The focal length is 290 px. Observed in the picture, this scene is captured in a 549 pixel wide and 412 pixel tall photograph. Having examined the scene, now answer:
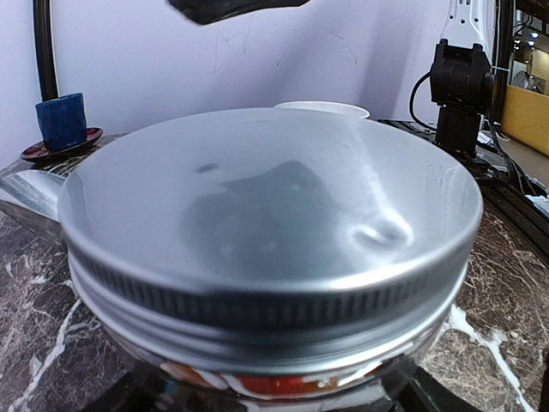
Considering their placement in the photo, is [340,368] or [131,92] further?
[131,92]

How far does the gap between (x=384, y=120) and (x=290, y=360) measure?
23.68 inches

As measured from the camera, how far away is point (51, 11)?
43.9 cm

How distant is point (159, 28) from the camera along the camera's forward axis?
0.478 meters

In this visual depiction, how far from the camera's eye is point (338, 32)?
47.9 centimetres

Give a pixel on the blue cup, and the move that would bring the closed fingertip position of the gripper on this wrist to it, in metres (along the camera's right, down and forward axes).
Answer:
(62, 120), offset (-0.337, -0.195, 0.292)

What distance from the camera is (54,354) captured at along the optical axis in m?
0.112

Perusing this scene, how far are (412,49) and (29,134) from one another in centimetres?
82.2

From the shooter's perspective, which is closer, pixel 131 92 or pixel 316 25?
pixel 316 25

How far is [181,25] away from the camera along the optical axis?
476 mm

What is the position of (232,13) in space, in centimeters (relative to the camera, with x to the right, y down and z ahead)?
(-1.1, -6.1, 7.9)

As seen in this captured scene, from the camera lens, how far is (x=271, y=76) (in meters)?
0.525

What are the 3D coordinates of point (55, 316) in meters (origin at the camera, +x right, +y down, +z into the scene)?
(-0.125, 0.064, 0.134)

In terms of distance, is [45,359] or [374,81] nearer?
[45,359]

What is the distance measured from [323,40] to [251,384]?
576mm

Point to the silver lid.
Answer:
[257,197]

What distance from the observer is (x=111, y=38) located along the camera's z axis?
48.3cm

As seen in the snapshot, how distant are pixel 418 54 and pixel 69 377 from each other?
0.682 metres

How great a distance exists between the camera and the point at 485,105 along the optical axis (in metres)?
0.281
